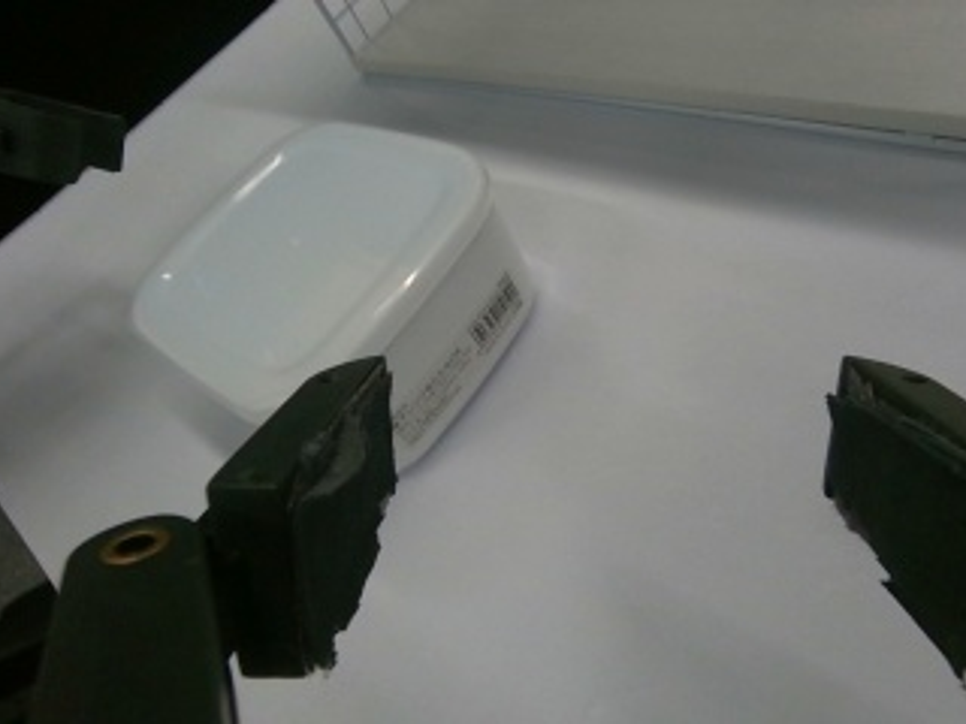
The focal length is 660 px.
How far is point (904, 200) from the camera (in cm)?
22.8
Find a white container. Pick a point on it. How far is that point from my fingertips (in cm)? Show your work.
Where the fingertips would meet: pixel (606, 399), depth ≈ 11.2 cm
White container: pixel (348, 263), depth ≈ 20.8 cm
Ahead = object depth - fingertip depth = 20.8 - 11.2 = 9.6 cm
Right of the fingertips ≈ -7.4 cm
Down from the fingertips ≈ -3.8 cm
Total distance = √(ahead² + right² + down²) = √(9.6² + (-7.4)² + (-3.8)²) = 12.7 cm
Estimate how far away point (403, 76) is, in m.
0.399
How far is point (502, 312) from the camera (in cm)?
23.3
